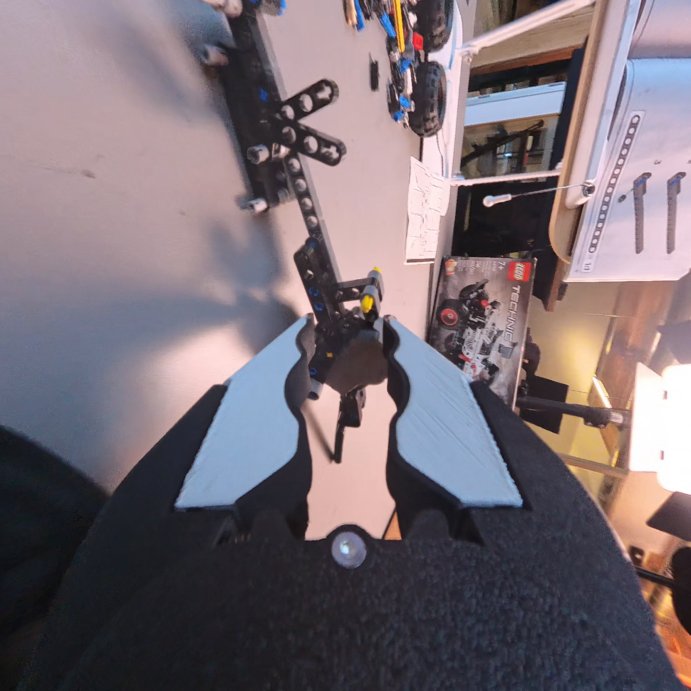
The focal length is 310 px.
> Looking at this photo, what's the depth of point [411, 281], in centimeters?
38.4 centimeters
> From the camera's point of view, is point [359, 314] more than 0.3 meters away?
no
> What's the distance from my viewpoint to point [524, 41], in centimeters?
188.4 centimeters
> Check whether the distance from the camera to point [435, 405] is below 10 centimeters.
yes
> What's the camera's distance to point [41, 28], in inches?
3.0 inches
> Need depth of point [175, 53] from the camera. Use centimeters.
10.3 centimeters
